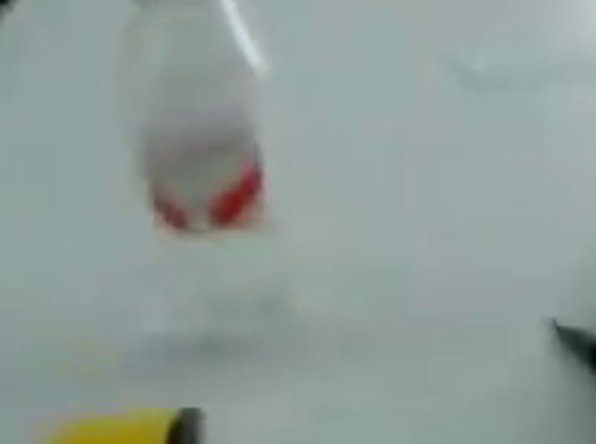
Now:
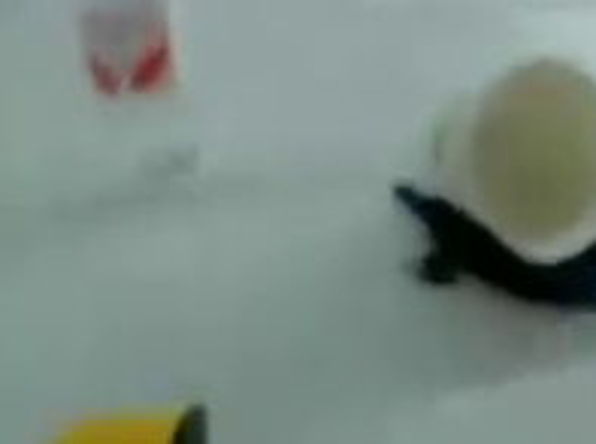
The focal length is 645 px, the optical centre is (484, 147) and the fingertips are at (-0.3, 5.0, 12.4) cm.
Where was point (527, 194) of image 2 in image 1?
out of view
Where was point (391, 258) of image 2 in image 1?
[567, 424]
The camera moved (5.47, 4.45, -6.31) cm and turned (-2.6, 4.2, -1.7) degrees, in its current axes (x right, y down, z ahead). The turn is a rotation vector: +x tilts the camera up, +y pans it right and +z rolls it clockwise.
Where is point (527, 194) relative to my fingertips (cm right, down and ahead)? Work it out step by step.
Same point in image 1: out of view, so can't triangulate
Depth by eye ≈ 24.8 cm
Right of the camera = (x - centre x) × depth / focal length = (527 - 484) × 24.8 / 645 = 1.7 cm
Down from the camera = (y - centre y) × depth / focal length = (194 - 147) × 24.8 / 645 = 1.8 cm
Offset = (right, down, depth) - fingertips = (1.7, 1.8, 24.8) - (-0.3, 5.0, 12.4) = (2.0, -3.2, 12.4) cm
Would closing now pinch that exact spot? no
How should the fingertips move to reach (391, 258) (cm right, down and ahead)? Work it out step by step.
Same point in image 1: (567, 424)
Lens distortion: too large to triangulate
Depth by eye ≈ 30.8 cm
Right of the camera = (x - centre x) × depth / focal length = (391 - 484) × 30.8 / 645 = -4.4 cm
Down from the camera = (y - centre y) × depth / focal length = (258 - 147) × 30.8 / 645 = 5.3 cm
Offset = (right, down, depth) - fingertips = (-4.4, 5.3, 30.8) - (-0.3, 5.0, 12.4) = (-4.1, 0.3, 18.4) cm
Would closing now pinch that exact spot? no
